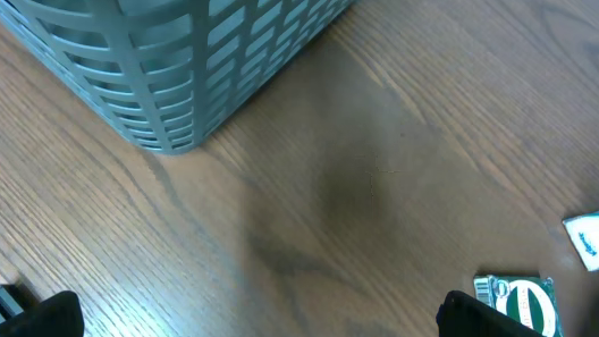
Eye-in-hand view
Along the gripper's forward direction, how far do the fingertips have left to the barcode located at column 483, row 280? Estimated 0.194 m.
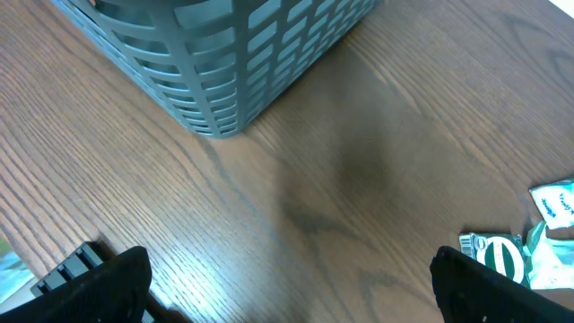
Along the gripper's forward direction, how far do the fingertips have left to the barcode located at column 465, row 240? Estimated 0.193 m.
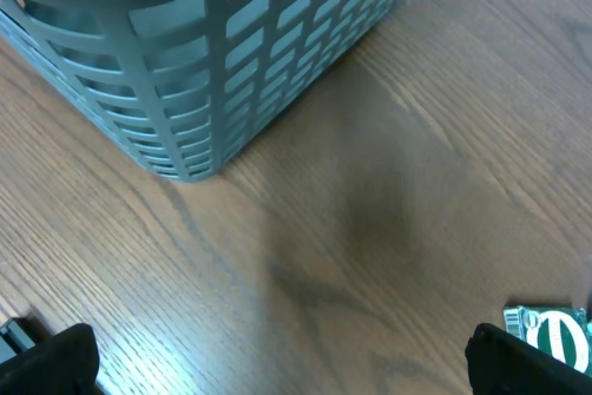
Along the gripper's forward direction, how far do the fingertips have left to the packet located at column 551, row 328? Estimated 0.181 m.
